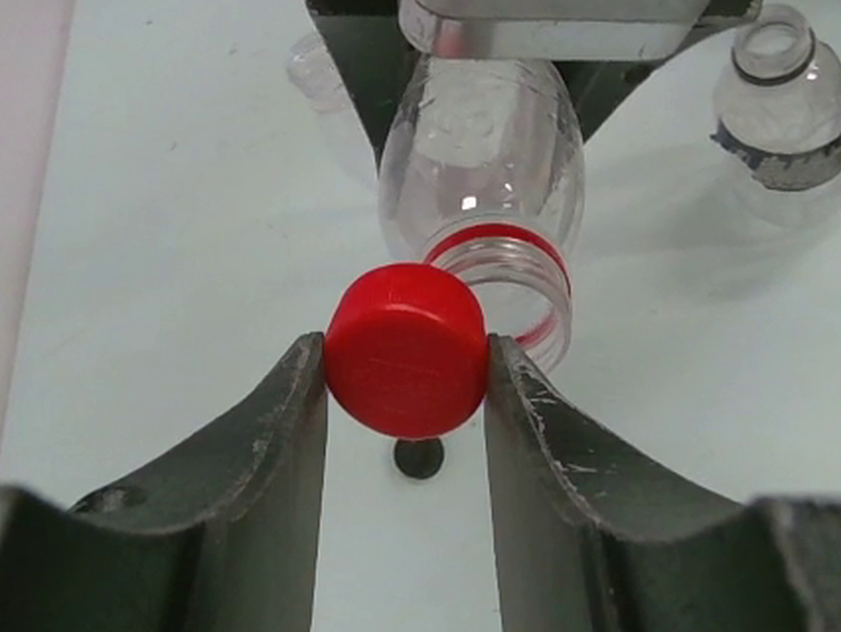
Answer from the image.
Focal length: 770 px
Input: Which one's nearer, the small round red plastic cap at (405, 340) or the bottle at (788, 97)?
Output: small round red plastic cap
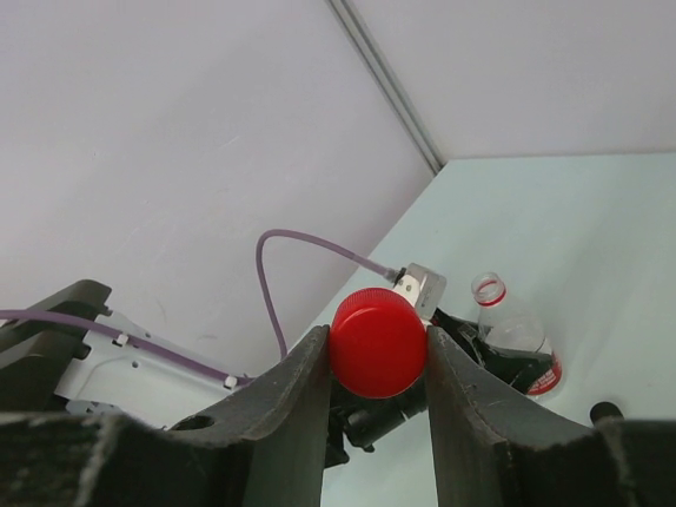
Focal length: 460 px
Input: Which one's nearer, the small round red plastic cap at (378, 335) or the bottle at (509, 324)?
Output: small round red plastic cap
